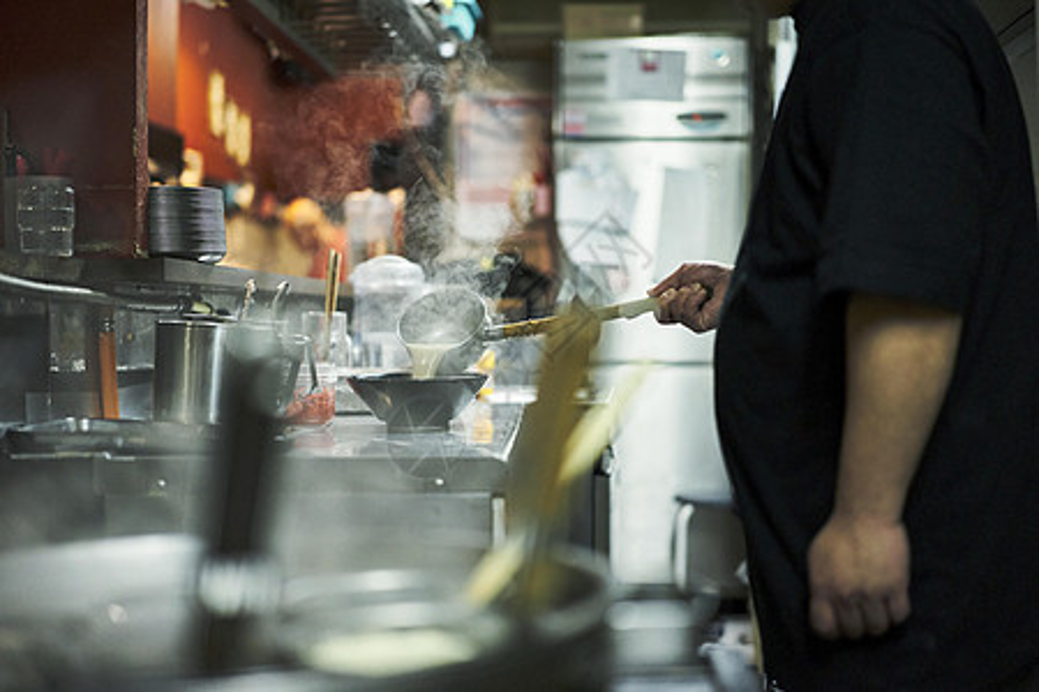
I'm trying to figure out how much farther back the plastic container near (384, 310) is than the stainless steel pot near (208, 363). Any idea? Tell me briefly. by 4.2 ft
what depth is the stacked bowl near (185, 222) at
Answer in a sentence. The stacked bowl near (185, 222) sits about 8.8 ft away.
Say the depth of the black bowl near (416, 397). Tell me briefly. About 8.6 ft.
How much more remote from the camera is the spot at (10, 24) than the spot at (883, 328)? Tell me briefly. Close to 2.6 ft.
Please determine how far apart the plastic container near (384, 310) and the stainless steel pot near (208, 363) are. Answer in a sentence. The distance is about 4.3 ft.
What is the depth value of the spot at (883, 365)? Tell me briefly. Maybe 6.0 ft.
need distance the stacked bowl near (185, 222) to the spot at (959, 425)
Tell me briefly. Around 4.4 ft.
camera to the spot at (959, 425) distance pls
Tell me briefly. Depth: 6.3 ft.
